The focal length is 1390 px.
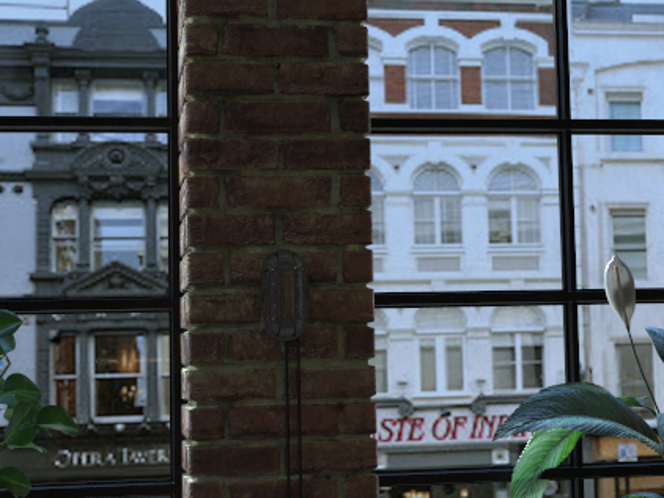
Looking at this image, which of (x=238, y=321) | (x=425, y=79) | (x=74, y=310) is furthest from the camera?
(x=425, y=79)

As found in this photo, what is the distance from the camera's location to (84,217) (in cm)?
261

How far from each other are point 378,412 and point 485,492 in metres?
0.26

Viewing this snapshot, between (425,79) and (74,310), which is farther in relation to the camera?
(425,79)

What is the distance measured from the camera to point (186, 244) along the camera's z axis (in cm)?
237

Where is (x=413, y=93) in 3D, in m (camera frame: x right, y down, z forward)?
(0.16, -0.31, 2.73)

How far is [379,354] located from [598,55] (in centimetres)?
75

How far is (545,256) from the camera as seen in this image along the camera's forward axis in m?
2.74

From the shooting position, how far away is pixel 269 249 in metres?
2.38

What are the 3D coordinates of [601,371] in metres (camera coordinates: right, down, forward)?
(0.54, 0.24, 2.74)

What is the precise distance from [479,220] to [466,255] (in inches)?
2.9

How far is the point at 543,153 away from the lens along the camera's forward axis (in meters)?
2.76

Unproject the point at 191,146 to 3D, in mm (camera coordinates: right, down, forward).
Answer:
(-240, -174, 2362)

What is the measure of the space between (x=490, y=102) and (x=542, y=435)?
67 cm

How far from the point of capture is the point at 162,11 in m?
2.66

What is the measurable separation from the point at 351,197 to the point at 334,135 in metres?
0.11

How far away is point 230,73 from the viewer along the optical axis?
93.6 inches

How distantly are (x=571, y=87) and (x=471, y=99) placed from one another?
212 millimetres

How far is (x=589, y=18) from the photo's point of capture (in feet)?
9.17

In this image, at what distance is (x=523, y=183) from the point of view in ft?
9.01

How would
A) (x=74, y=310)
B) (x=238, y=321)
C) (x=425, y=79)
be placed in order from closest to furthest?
(x=238, y=321) → (x=74, y=310) → (x=425, y=79)

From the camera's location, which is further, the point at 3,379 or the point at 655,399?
the point at 655,399
